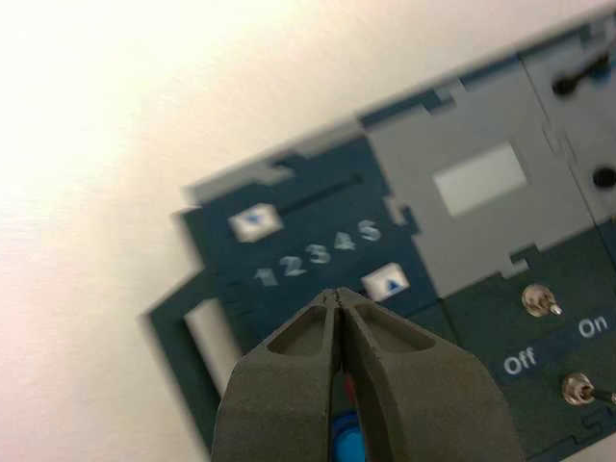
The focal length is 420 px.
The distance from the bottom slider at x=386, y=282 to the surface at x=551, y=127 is 128 mm.
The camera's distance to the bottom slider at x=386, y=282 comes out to 219 mm.
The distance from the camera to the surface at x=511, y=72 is 230 mm.
